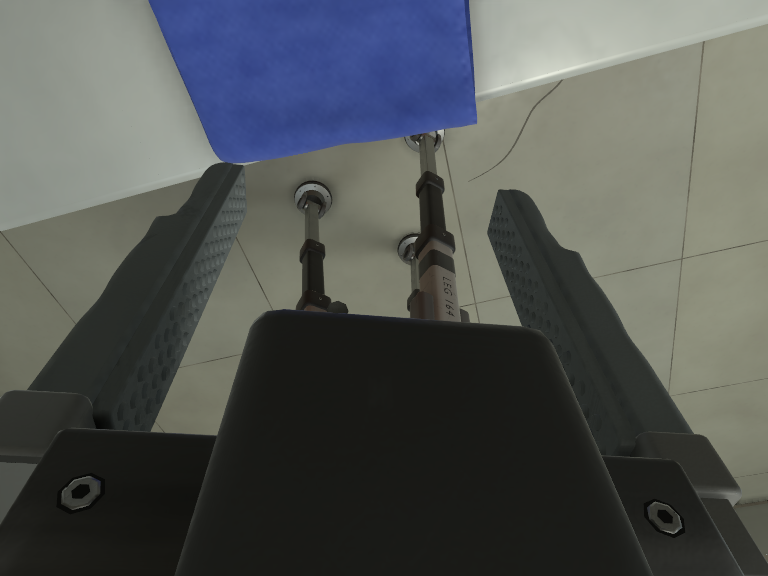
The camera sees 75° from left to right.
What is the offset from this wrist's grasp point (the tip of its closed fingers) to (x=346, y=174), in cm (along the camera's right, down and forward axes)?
(-9.1, -25.8, 110.9)

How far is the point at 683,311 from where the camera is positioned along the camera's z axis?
156.0 centimetres

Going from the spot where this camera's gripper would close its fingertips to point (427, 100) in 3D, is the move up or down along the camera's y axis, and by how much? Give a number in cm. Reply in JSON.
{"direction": "up", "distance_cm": 7.5}

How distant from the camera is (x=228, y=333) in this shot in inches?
62.02

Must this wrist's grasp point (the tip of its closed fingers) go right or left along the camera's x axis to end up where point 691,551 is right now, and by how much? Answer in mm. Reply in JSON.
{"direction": "right", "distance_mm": 39}

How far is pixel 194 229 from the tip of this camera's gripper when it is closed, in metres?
0.062

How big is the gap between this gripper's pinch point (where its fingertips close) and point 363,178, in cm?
114.4

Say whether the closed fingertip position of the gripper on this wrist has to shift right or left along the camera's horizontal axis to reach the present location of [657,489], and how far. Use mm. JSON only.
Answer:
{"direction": "right", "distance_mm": 39}

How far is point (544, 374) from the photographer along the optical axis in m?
0.047

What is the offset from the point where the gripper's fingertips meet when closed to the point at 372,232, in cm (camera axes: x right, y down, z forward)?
(-2.7, -12.3, 120.8)

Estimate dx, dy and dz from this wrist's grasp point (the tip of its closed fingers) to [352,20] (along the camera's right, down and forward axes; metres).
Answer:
(-0.012, -0.108, 0.092)

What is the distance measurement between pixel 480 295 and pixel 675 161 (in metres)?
0.611

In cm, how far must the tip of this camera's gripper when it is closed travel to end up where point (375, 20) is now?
14.2

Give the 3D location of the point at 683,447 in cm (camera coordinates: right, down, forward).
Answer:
(4.8, 2.6, 8.1)

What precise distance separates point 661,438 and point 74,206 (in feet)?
1.181

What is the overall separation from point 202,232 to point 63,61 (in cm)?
23.5

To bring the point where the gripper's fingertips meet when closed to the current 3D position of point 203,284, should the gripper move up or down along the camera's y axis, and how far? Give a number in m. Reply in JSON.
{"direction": "down", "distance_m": 0.028}

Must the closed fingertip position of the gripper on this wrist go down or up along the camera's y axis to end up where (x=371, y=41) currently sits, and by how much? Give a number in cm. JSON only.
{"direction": "up", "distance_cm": 10.0}

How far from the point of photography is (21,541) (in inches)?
1.99

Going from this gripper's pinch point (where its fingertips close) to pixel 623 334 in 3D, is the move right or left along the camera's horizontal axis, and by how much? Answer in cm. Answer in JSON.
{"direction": "right", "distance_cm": 5.5}
